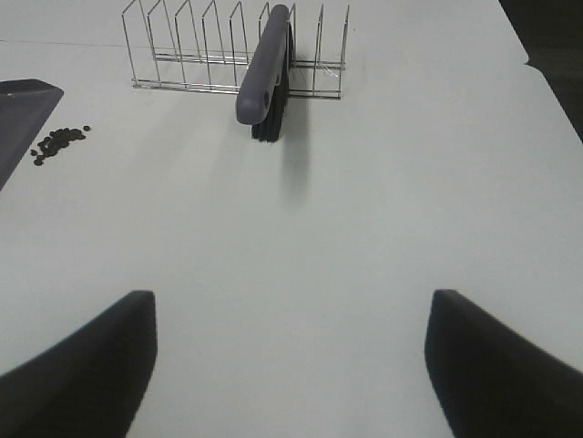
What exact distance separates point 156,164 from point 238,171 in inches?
3.93

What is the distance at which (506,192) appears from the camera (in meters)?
0.517

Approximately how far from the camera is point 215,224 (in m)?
0.482

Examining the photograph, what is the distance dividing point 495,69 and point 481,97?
0.084 m

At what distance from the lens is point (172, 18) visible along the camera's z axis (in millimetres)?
814

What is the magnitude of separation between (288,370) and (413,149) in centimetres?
32.3

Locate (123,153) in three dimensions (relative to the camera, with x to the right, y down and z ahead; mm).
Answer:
(-207, -61, 563)

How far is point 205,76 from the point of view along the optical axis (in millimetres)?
688

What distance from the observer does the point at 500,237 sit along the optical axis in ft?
1.543

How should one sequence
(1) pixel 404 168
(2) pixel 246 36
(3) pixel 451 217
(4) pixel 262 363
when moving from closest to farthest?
(4) pixel 262 363
(3) pixel 451 217
(1) pixel 404 168
(2) pixel 246 36

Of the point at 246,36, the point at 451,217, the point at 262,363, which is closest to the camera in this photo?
the point at 262,363

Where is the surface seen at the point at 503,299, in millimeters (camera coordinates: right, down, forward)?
(193, 88, 420)

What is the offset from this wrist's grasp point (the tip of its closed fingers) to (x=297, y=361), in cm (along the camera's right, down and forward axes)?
(0.4, 10.0, 25.8)

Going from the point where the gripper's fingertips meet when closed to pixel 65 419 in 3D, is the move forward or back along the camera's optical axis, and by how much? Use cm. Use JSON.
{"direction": "back", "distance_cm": 4.8}

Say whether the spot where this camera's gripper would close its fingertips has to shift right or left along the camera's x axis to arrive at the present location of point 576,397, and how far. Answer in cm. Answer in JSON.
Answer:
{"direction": "right", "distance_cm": 4.4}

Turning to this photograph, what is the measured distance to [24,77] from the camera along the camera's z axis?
0.683m

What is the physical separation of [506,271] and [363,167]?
192 mm

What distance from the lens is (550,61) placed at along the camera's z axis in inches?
91.51

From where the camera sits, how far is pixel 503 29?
78.8 centimetres

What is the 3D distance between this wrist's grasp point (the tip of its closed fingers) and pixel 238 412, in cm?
26.7

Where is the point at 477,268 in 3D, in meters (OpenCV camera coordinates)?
(0.180, 0.063, 0.443)

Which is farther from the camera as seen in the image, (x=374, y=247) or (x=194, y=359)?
(x=374, y=247)

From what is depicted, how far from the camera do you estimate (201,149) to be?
0.570 metres

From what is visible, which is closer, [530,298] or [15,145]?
[530,298]

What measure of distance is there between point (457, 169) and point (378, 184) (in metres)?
0.101

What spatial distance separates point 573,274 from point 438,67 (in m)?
0.388

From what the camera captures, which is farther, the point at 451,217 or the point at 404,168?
the point at 404,168
